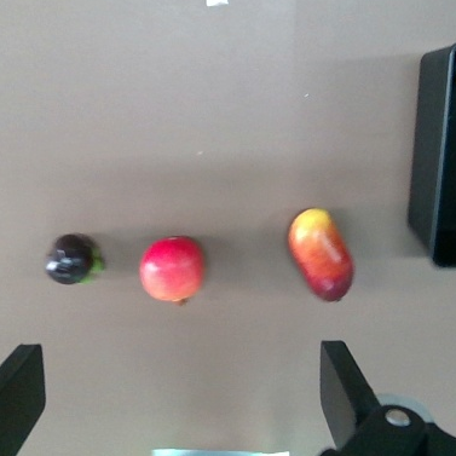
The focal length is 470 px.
<question>how much further does the gripper need to advance to be level with the box at column 431, row 159</question>
<answer>35.7 centimetres</answer>
<question>Does reaching the box at column 431, row 159 mean moving the hand left or right?</question>
<answer>Right</answer>
